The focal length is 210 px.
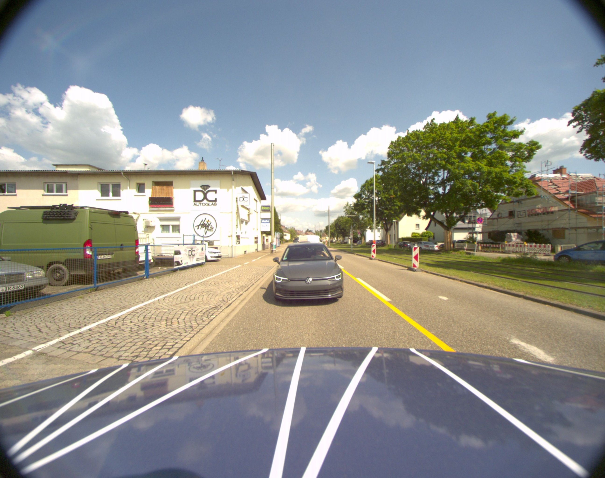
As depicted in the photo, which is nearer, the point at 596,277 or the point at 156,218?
the point at 596,277

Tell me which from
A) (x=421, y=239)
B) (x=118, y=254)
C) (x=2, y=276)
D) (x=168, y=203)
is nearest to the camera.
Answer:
(x=2, y=276)

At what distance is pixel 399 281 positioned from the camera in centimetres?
818

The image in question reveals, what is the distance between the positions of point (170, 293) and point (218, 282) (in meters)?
1.83

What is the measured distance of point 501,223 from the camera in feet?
103

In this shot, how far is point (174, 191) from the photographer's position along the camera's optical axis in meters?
17.9

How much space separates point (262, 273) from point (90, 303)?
6.14 meters

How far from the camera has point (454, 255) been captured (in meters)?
19.4

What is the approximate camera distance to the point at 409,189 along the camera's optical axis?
24342mm

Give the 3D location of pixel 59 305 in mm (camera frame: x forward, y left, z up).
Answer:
(5247, 6031, -1585)

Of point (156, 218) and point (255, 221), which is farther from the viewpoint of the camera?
point (255, 221)

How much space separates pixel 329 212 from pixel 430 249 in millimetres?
28646

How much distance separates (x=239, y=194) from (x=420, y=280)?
15775 mm

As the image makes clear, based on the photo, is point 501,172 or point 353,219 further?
point 353,219

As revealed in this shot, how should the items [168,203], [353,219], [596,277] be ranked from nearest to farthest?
1. [596,277]
2. [168,203]
3. [353,219]

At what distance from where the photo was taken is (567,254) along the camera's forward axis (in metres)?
12.4

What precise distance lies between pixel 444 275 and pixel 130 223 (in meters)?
13.2

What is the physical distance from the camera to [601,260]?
10999mm

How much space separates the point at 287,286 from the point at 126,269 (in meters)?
6.01

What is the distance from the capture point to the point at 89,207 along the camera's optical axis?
58.8 feet

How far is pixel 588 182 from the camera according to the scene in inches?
958

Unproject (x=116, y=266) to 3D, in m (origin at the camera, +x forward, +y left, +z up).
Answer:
(7.65, 6.76, -0.90)

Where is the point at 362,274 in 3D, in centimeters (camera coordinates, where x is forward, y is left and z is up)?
(983, -272, -152)
